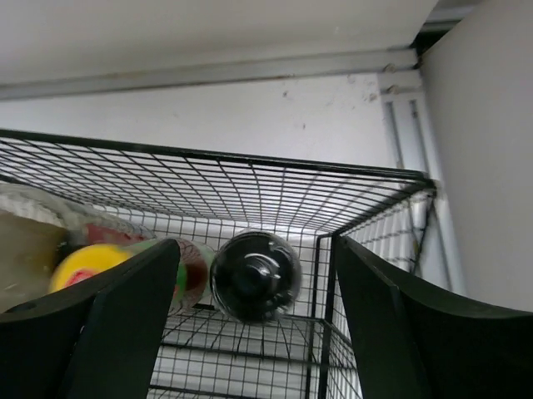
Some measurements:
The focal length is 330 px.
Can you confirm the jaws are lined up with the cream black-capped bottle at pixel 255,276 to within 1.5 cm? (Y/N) N.
